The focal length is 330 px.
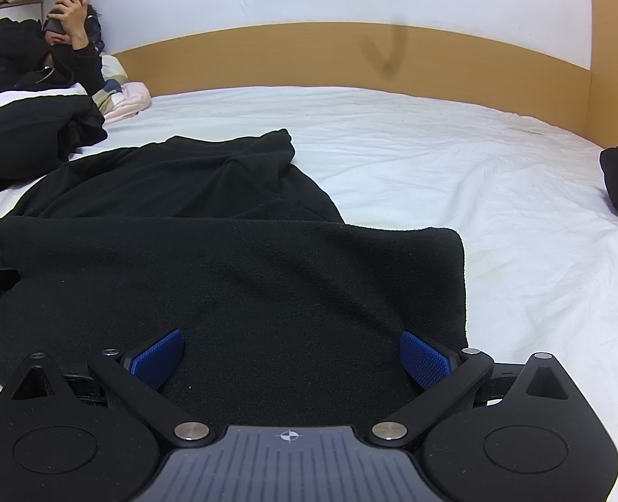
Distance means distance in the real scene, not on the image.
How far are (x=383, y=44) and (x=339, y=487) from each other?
0.843 m

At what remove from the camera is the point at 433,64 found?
662 millimetres

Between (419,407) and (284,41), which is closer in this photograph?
(419,407)

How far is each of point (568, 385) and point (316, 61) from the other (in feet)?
2.781

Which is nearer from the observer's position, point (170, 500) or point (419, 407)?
point (170, 500)

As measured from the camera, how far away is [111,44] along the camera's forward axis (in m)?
0.884

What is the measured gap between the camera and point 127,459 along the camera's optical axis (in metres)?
0.043

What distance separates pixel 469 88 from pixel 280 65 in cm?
47.5

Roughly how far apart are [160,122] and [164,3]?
1.840 feet

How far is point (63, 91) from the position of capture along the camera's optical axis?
0.627 metres

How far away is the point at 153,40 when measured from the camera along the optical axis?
0.849m

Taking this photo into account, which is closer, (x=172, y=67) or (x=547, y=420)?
(x=547, y=420)

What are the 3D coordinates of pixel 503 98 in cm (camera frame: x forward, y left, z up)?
(63.9, -46.2, 36.3)

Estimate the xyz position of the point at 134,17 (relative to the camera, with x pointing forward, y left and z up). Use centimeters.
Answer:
(81.4, 58.2, 79.5)

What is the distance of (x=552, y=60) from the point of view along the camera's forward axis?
545mm

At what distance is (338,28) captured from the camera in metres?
0.685

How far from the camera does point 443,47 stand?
0.634 meters

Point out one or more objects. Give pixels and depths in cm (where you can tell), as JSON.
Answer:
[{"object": "sweater", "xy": [228, 272]}, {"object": "wooden headboard", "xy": [318, 57], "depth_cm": 73.5}]
